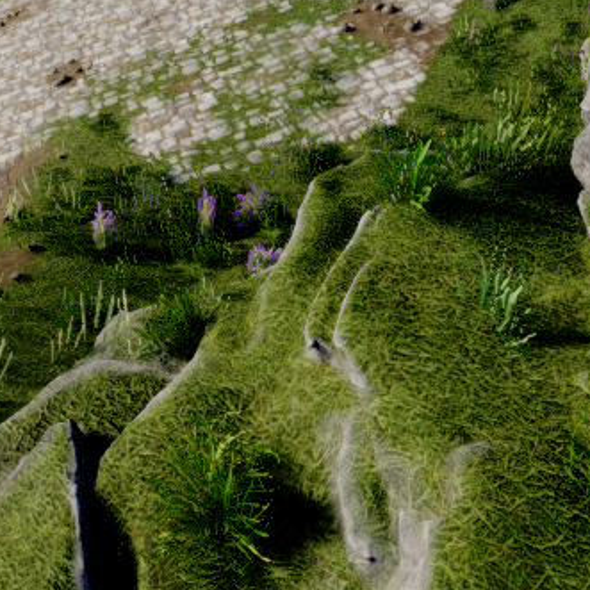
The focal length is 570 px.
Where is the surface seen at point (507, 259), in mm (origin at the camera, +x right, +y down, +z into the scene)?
(1845, -355, 5227)

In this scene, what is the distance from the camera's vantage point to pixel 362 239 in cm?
552

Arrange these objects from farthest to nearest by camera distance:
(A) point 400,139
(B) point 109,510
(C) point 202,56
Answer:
(C) point 202,56
(A) point 400,139
(B) point 109,510

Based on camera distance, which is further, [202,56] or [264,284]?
[202,56]

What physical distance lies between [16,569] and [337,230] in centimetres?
417

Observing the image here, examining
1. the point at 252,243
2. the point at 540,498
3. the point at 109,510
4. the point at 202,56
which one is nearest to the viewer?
the point at 540,498

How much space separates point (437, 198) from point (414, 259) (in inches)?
37.0

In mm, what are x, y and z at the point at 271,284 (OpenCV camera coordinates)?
(-256, -142, 5891)

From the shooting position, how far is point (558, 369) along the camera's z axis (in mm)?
4439

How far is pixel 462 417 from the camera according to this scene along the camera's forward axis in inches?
163

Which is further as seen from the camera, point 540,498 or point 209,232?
point 209,232

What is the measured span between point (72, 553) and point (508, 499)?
2921 mm

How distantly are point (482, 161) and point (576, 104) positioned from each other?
14.0ft

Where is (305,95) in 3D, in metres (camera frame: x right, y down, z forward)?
(0.20, -4.00, 10.93)

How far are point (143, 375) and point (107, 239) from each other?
4.08 meters

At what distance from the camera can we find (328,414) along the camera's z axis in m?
4.58

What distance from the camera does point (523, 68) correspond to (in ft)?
33.4

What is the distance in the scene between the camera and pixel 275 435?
15.7 feet

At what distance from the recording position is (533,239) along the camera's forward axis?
5468mm

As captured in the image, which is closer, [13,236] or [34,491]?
[34,491]

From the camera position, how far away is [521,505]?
3.73 meters

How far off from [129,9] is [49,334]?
11.8m

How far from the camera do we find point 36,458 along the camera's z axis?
4.89 meters
